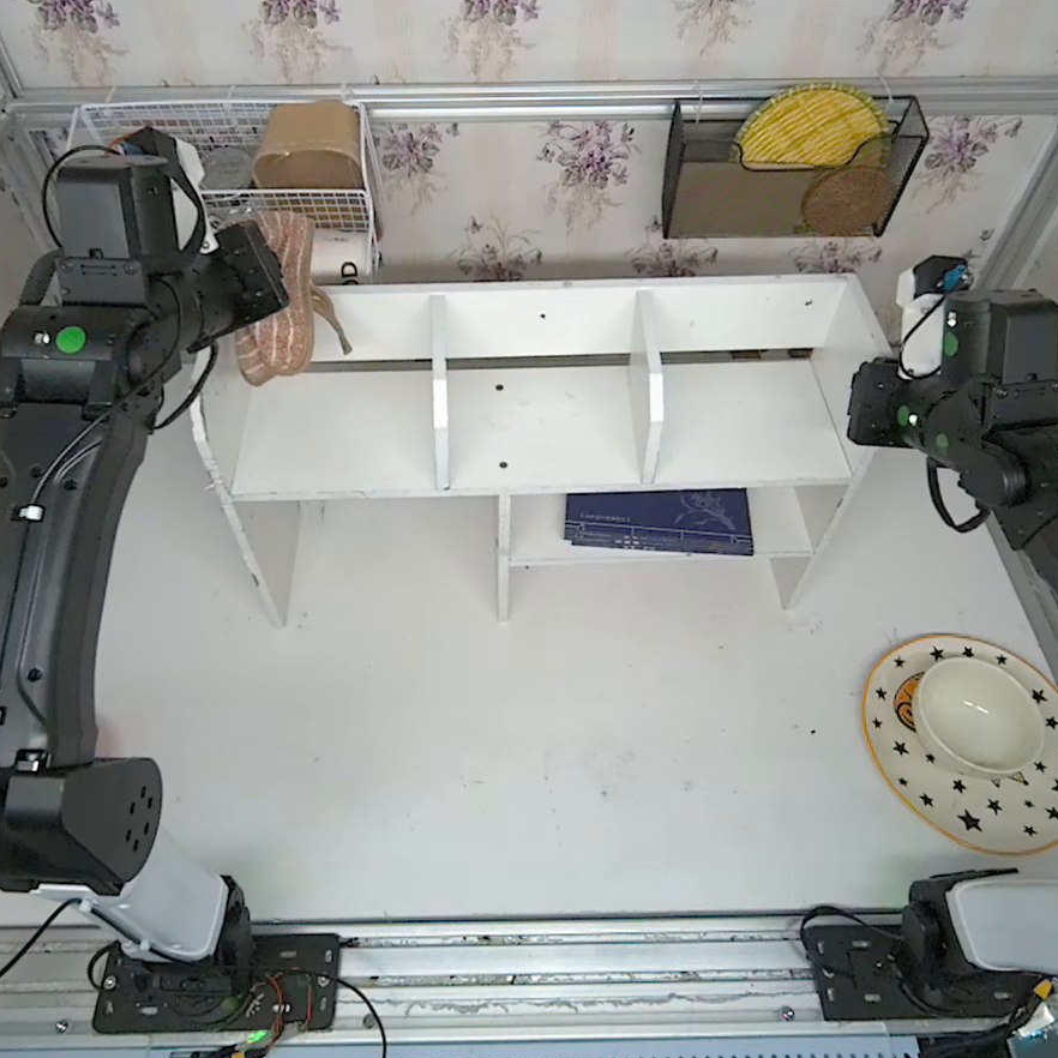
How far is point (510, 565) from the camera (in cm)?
87.6
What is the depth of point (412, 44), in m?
0.95
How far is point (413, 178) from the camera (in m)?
1.08
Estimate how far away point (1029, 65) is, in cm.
96.8
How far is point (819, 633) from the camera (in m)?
0.96
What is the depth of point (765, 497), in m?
0.92
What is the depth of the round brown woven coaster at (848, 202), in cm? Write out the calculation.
Real size ≈ 10.3 cm
Opposite edges: (801, 202), (894, 202)
Apparent size = 894 - 801 = 93 px
Focal length ≈ 880 px
Depth = focal length * real size / apparent size = 880 * 10.3 / 93 = 97.5 cm
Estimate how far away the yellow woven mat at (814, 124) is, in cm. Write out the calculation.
Real size ≈ 9.8 cm
Opposite edges: (814, 80), (814, 169)
Apparent size = 169 - 80 = 89 px
Depth = focal length * real size / apparent size = 880 * 9.8 / 89 = 96.9 cm
